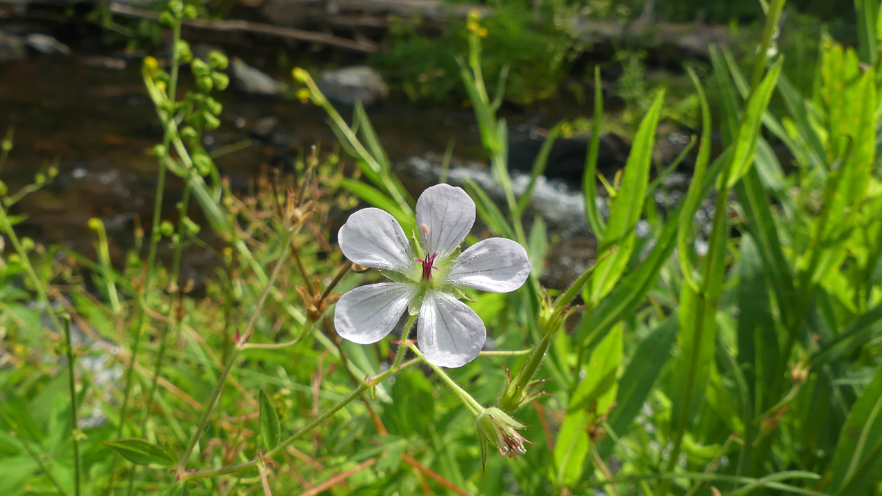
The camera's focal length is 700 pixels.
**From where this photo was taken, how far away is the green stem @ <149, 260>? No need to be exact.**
about 157 mm

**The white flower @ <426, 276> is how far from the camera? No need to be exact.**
about 117 mm

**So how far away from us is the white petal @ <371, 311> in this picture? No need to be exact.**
about 108 mm

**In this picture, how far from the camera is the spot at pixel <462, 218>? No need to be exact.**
about 112 mm

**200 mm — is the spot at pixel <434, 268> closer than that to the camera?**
yes

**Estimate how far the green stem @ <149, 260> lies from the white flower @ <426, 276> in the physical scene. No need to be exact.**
about 75 mm

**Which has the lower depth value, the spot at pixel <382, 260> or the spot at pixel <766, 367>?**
the spot at pixel <382, 260>

